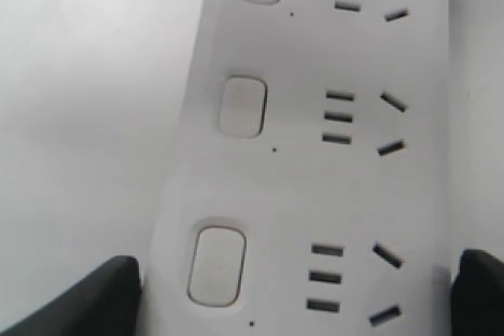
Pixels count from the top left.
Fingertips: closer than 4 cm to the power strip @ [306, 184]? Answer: yes
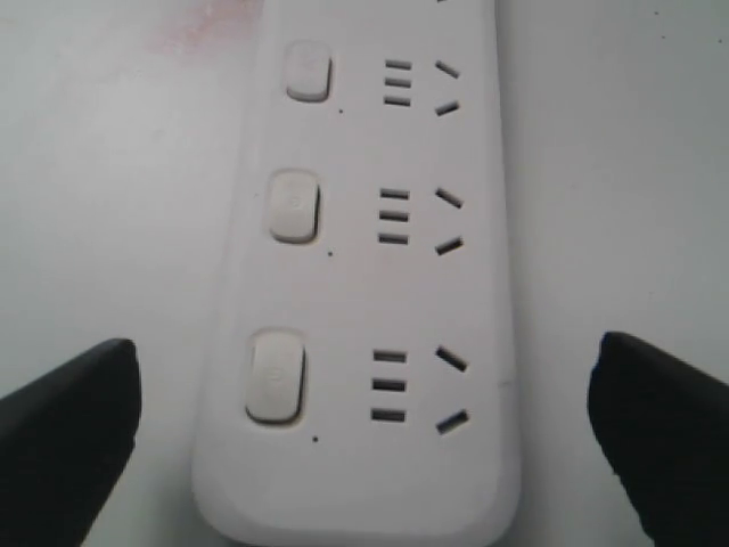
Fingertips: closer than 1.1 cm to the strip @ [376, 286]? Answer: no
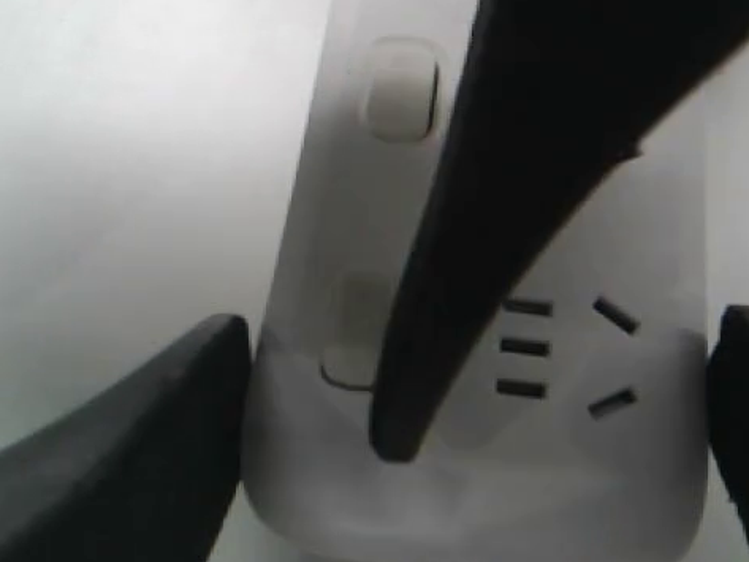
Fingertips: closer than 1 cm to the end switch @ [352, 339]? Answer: no
